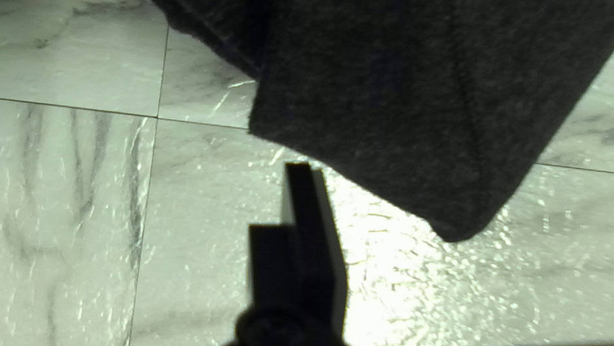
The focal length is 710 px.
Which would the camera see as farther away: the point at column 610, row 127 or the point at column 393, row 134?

point at column 610, row 127

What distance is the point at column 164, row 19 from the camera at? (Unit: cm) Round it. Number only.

26

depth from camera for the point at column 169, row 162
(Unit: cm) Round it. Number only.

27

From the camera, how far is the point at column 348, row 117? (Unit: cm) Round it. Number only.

21

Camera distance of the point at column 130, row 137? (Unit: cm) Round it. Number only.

27

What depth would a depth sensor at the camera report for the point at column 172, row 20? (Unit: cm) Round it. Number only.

25

